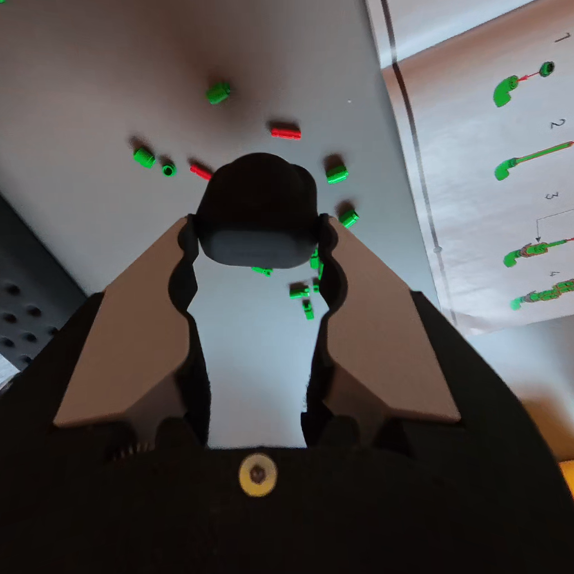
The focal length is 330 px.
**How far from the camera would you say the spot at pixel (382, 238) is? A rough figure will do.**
Around 21 cm

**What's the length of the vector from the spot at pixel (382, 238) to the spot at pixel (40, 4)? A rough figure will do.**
Around 21 cm

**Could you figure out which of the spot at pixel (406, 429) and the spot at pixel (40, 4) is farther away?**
The spot at pixel (40, 4)

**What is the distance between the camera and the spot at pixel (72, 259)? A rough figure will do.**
Around 22 cm

